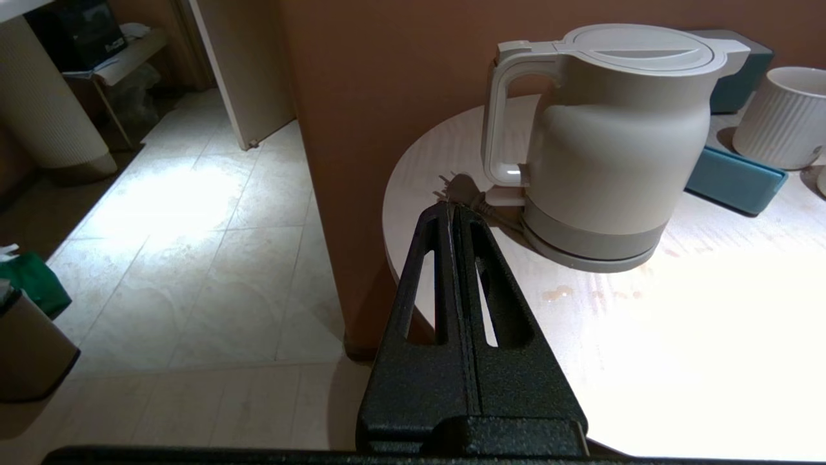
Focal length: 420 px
Let me know whether the white kettle at (623, 113) exceeds 0.3 m in width. Yes or no?
=> no
What's the depth to the kettle handle at (526, 57)? I need it in m.
=> 0.326 m
Please report the distance between the lens and the white kettle at (623, 113). I need it in m.
=> 0.315 m
